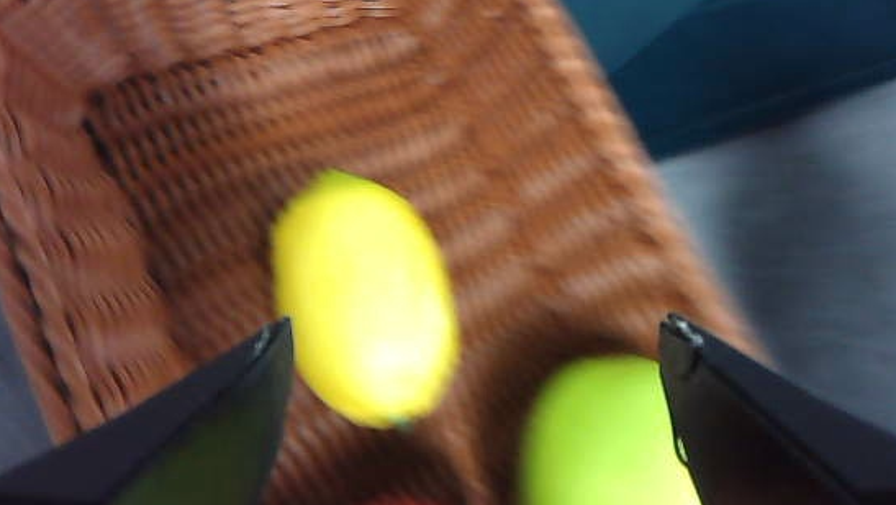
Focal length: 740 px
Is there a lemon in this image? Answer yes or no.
yes
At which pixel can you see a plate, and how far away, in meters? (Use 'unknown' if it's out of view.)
unknown
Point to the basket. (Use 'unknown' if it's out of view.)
(484, 109)
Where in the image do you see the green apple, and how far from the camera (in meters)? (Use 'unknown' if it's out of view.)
(605, 477), 0.21 m
